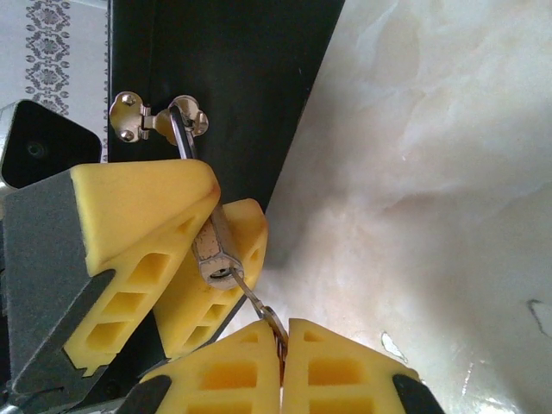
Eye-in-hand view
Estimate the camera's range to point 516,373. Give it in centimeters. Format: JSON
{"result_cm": 7.7}
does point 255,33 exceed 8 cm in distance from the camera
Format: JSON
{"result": true}
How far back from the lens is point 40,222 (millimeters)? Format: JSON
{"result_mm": 93}
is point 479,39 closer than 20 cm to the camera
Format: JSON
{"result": true}
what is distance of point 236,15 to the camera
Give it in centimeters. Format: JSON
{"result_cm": 12.5}
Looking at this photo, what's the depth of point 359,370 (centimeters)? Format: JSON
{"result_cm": 6.8}
